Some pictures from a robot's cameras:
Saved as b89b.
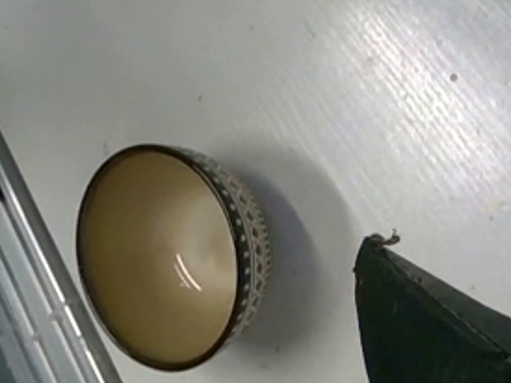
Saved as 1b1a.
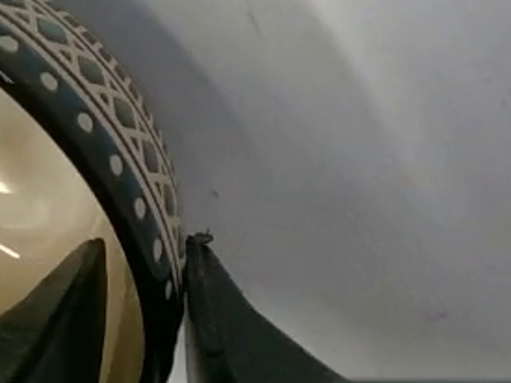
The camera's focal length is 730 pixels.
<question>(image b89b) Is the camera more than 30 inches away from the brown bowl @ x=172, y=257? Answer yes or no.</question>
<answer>No.</answer>
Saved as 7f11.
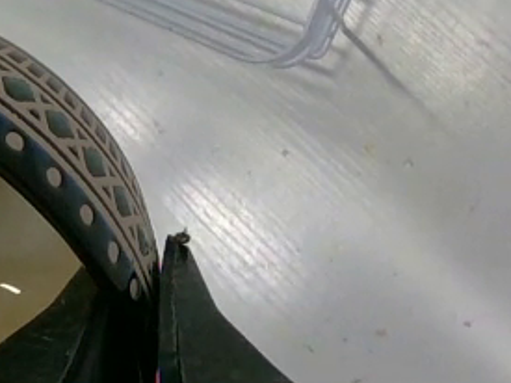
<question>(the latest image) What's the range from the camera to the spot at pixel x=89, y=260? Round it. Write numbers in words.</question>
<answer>Four inches.</answer>
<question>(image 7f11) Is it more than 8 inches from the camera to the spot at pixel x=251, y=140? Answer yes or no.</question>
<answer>Yes.</answer>
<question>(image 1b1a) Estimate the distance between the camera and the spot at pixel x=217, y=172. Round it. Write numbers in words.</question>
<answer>Seven inches.</answer>
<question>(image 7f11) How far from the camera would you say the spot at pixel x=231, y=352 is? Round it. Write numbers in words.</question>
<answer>Four inches.</answer>
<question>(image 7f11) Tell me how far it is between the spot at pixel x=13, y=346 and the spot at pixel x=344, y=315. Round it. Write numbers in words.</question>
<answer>Twelve inches.</answer>
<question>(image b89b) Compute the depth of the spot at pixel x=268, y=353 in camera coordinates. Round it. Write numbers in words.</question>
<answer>Sixteen inches.</answer>
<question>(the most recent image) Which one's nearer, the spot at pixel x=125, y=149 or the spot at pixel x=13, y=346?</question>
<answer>The spot at pixel x=13, y=346.</answer>
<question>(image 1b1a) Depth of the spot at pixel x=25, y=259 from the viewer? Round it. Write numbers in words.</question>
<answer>Seven inches.</answer>
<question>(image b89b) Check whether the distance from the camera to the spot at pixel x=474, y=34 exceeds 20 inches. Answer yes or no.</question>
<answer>No.</answer>
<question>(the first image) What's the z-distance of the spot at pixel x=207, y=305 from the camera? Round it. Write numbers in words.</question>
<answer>Sixteen inches.</answer>
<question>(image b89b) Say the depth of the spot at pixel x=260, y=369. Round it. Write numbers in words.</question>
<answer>Sixteen inches.</answer>
